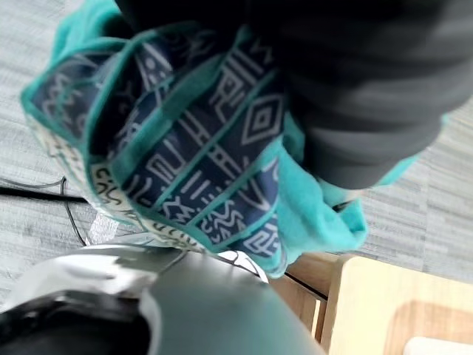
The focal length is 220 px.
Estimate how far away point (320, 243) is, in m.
0.082
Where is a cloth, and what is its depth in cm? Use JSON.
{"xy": [168, 122], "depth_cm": 6.0}
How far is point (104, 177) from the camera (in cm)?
6.7
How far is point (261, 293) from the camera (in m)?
0.081
